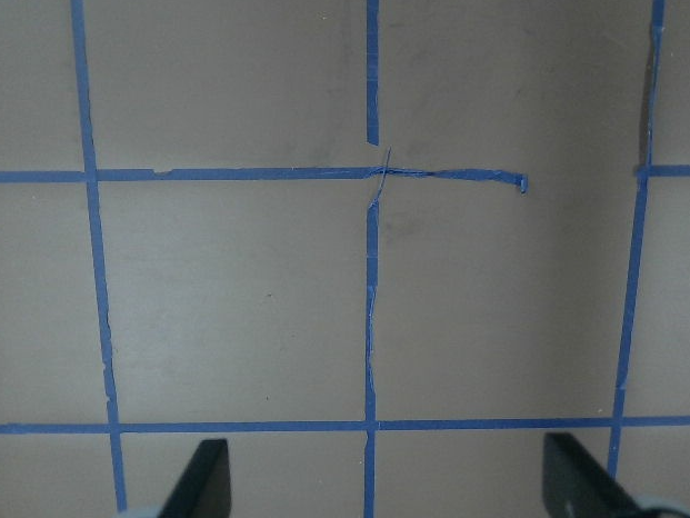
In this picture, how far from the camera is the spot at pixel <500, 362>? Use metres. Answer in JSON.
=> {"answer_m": 0.484}
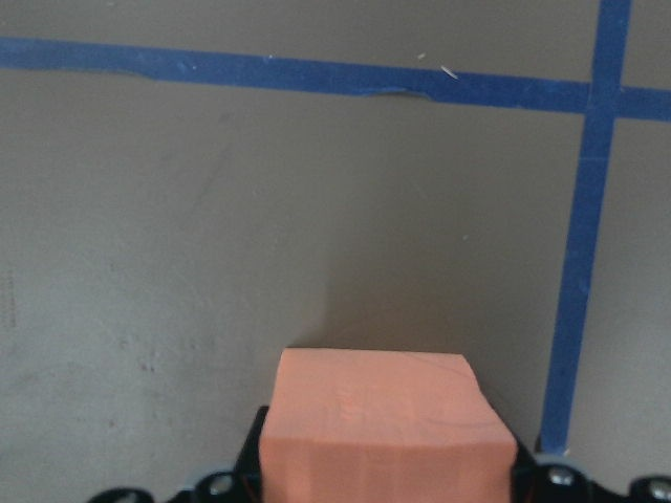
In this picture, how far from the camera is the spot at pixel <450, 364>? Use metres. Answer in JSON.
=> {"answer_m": 0.160}
